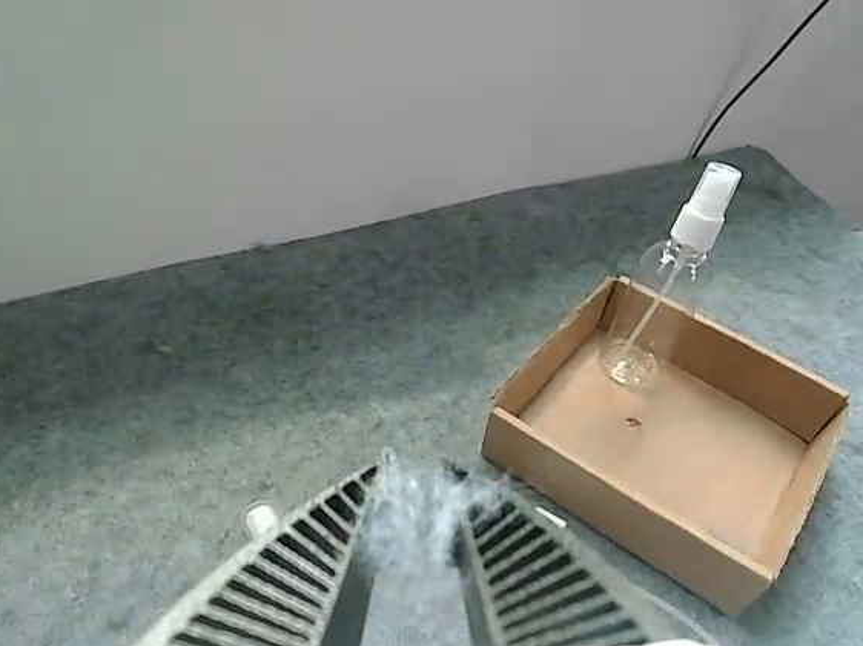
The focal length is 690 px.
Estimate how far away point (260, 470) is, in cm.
36.3
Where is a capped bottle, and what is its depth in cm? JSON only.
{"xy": [679, 253], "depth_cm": 37.3}
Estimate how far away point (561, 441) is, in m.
0.398
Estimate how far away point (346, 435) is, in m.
0.385
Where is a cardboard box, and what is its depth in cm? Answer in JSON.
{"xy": [618, 524], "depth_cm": 34.8}
